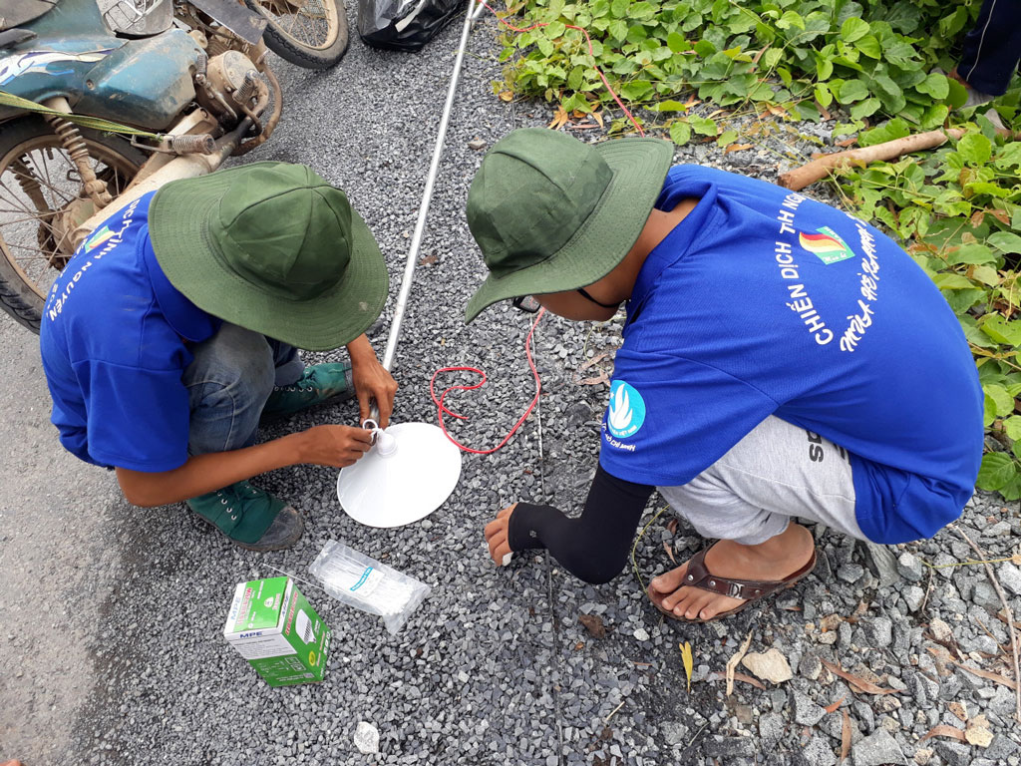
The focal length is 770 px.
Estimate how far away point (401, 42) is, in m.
2.534
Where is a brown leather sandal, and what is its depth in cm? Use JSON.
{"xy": [732, 585], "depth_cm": 123.4}
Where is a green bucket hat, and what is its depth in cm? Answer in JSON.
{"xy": [271, 252], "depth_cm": 103.7}
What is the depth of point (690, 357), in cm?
93.3
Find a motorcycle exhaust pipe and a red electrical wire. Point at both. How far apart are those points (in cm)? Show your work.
Motorcycle exhaust pipe: at (169, 175), depth ≈ 186.9 cm
Red electrical wire: at (542, 309), depth ≈ 172.5 cm
Offset in the image plane ≈ 96.4 cm
Depth offset = 186.9 − 172.5 = 14.4 cm
Total distance = √(offset in the image plane² + depth offset²) = √(96.4² + 14.4²) = 97.5 cm
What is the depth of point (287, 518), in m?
1.468
